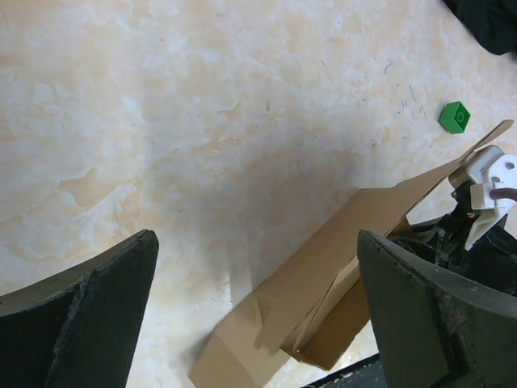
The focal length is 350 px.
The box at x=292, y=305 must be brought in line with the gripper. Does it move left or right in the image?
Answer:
left
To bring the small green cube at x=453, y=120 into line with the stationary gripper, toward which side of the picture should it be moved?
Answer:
left
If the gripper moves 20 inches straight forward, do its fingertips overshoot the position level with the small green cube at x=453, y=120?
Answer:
yes
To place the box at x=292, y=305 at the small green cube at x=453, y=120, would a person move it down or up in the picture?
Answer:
up
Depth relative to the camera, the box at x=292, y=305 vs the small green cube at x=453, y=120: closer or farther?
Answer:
closer
